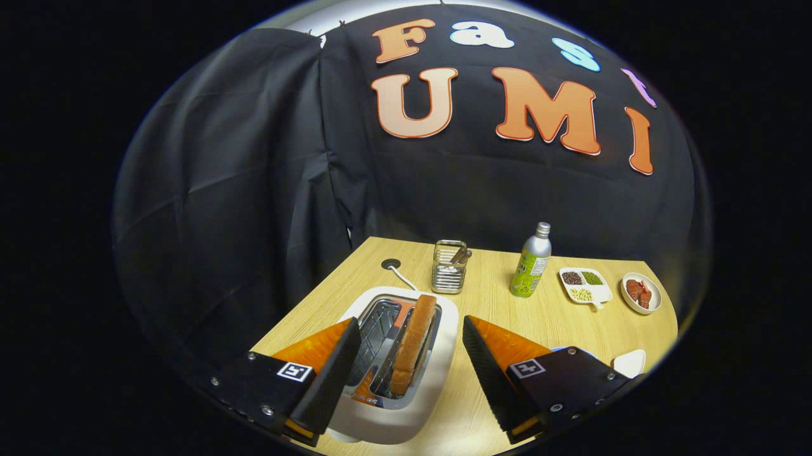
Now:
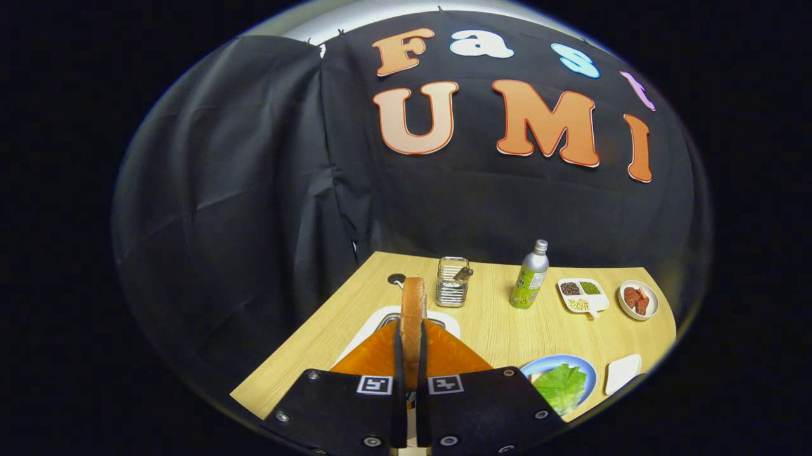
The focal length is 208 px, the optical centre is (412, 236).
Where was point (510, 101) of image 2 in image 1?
[510, 87]
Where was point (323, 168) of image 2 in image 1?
[319, 152]
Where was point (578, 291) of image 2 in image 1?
[580, 281]
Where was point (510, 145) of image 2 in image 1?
[510, 130]
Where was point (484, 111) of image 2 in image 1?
[484, 97]
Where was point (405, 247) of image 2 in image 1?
[401, 233]
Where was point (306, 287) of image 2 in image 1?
[298, 273]
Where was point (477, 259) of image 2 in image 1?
[475, 246]
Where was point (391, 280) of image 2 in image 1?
[385, 265]
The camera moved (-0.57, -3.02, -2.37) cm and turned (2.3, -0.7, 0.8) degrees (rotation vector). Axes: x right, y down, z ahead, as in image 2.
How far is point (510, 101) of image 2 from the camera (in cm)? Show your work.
In image 1: (510, 87)
Lens distortion: too large to triangulate
Depth by eye ~ 45.5 cm
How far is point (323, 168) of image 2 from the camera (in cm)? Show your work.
In image 1: (319, 152)
Lens distortion: too large to triangulate
Depth by eye ~ 74.7 cm
